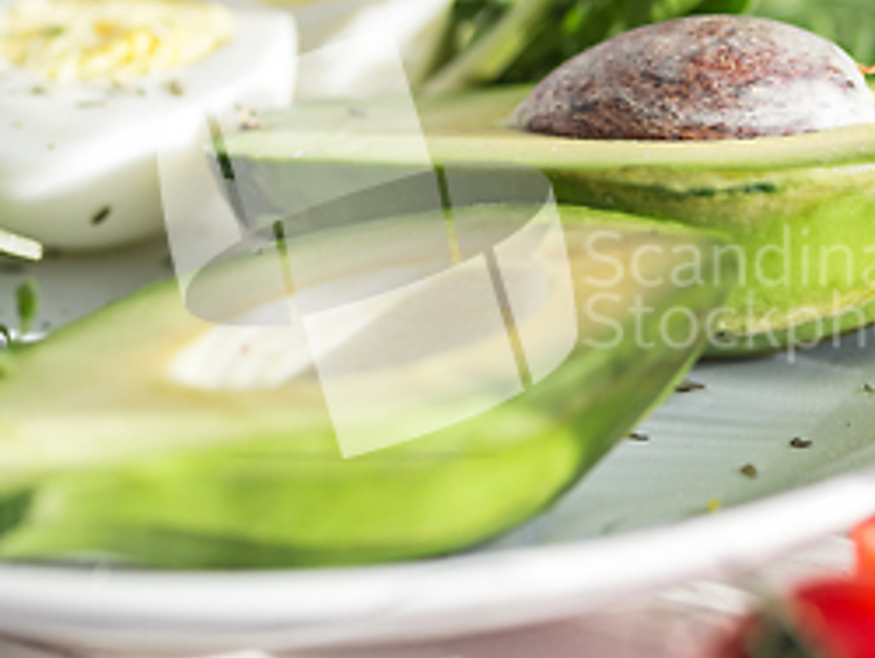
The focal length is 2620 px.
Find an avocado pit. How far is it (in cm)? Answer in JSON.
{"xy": [701, 85], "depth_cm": 30.4}
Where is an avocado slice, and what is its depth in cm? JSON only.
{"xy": [750, 194], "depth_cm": 29.0}
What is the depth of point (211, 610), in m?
0.24
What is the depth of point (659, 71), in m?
0.31
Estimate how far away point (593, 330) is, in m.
0.27
